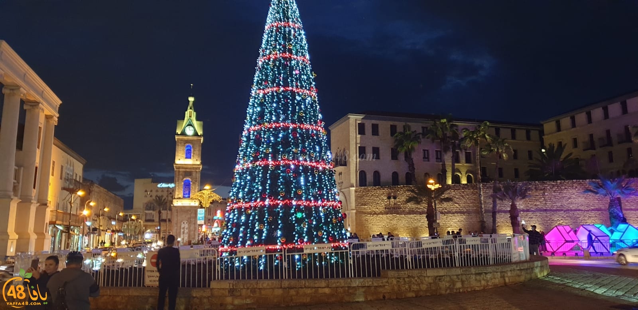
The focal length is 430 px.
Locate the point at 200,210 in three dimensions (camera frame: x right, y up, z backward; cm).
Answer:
(-1505, -700, -5503)

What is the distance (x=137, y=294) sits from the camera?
9469mm

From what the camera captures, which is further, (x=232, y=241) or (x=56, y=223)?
(x=56, y=223)

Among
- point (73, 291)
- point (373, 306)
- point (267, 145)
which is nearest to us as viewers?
point (73, 291)

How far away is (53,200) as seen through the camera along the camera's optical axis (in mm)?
38312

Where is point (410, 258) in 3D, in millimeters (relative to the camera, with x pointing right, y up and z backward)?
(2532, -2881, -12016)

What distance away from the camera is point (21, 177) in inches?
1040

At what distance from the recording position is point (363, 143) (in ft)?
151

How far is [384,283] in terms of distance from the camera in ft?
33.1

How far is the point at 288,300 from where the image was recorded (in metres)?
9.54

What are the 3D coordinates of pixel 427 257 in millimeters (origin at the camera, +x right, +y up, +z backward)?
(3469, -3272, -13805)

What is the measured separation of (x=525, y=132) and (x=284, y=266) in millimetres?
51585

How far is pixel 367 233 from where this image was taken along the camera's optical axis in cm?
4362

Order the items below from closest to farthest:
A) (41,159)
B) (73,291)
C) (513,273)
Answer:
(73,291) < (513,273) < (41,159)

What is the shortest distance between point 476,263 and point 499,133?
44468 mm

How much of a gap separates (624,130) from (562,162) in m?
7.34

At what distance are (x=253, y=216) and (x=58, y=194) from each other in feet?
112

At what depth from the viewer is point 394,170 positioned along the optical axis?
4725cm

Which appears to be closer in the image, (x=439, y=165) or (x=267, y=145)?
(x=267, y=145)

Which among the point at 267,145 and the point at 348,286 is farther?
the point at 267,145

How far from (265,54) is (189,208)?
53560mm

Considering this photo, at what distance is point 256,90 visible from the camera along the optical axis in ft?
48.0

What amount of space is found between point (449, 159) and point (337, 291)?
41.7 meters
